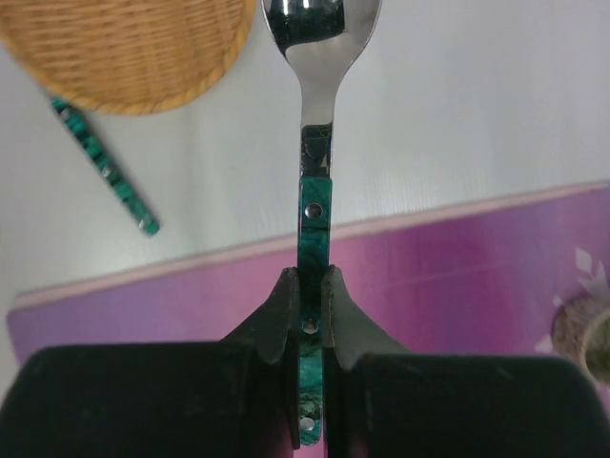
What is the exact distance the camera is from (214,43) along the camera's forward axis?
262 millimetres

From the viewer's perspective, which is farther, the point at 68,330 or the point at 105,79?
the point at 68,330

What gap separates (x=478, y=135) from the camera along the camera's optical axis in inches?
12.07

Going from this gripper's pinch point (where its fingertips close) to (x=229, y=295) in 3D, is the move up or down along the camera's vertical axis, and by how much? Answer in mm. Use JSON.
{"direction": "down", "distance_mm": 34}

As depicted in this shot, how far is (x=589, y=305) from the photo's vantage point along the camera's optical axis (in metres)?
0.327

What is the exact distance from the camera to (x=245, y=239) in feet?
0.975

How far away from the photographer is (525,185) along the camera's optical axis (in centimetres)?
31.7

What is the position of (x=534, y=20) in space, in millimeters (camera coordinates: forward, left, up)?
(298, -182, 169)

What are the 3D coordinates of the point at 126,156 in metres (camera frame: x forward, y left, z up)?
(0.279, 0.139, 0.056)

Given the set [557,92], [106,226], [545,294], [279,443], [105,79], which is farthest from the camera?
[545,294]

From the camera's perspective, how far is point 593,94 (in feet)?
1.024

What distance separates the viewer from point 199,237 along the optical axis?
293 millimetres

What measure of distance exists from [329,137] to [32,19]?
252 mm

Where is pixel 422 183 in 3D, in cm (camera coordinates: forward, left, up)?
(30.7, -9.3, 3.8)

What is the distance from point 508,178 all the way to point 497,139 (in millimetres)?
35

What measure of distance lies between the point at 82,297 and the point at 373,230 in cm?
23.7

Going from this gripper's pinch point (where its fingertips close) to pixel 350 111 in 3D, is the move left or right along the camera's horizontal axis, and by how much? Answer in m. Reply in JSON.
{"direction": "right", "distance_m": 0.031}

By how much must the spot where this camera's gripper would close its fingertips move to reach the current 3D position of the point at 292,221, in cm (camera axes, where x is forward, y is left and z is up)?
(15.1, 1.5, 2.5)

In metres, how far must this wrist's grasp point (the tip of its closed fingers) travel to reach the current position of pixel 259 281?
0.160

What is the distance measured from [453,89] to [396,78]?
0.157 ft

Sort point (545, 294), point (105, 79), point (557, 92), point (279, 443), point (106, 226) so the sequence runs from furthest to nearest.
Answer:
point (545, 294)
point (557, 92)
point (106, 226)
point (105, 79)
point (279, 443)

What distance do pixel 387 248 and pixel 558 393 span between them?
28.3 cm

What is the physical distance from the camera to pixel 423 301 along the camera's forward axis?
320mm

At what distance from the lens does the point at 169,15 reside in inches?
10.20

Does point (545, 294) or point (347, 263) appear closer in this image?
point (347, 263)

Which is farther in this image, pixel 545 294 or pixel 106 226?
pixel 545 294

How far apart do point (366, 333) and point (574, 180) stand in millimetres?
329
